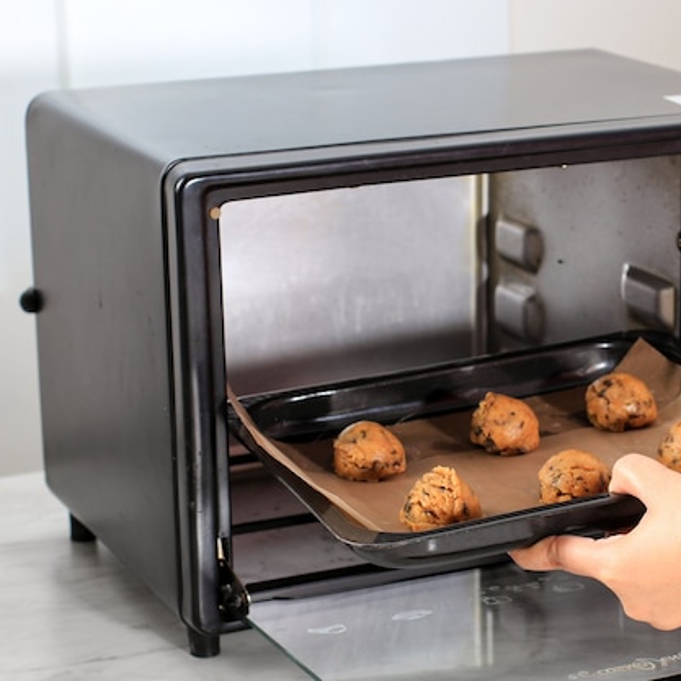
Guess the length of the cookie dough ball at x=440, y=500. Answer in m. Around 0.04 metres, longest side.
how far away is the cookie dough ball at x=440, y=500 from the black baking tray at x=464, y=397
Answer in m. It comes to 0.20 metres.
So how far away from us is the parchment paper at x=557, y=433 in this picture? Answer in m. That's 1.44 metres.
